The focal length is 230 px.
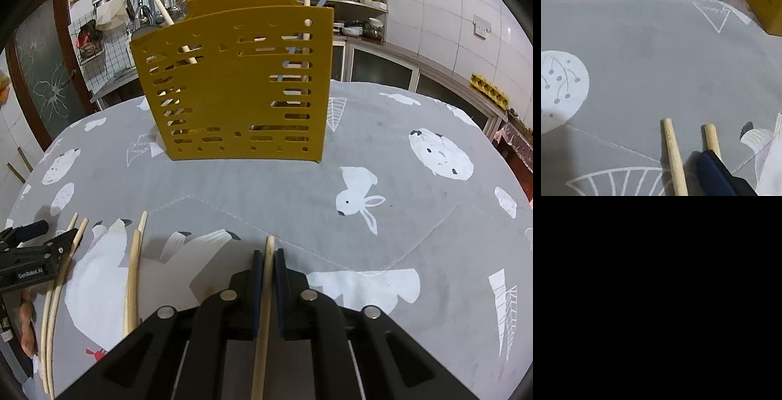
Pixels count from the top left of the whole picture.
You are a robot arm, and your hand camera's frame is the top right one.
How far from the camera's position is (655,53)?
0.146 m

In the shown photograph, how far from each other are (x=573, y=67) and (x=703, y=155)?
0.087 meters

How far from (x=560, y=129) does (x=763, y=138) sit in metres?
0.117

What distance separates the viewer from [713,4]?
0.615 ft

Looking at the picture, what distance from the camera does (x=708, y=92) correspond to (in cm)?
14.0

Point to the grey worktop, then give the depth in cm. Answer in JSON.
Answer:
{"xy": [620, 20], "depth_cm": 15.6}

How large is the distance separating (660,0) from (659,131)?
0.362 ft

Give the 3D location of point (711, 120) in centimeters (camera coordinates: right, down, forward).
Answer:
(2.9, 1.3, 13.0)

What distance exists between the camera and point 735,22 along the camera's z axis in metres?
0.181

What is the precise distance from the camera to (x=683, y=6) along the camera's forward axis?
178 millimetres

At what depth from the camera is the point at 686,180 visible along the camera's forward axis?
110 millimetres

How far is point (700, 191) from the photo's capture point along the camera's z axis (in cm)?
10.9

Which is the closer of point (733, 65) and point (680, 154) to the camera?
point (680, 154)

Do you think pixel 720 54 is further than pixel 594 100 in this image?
Yes

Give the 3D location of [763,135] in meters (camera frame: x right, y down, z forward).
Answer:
(0.064, 0.023, 0.133)

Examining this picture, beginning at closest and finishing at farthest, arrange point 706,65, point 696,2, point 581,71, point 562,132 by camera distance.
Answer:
1. point 562,132
2. point 581,71
3. point 706,65
4. point 696,2

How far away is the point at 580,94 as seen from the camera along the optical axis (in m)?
0.121
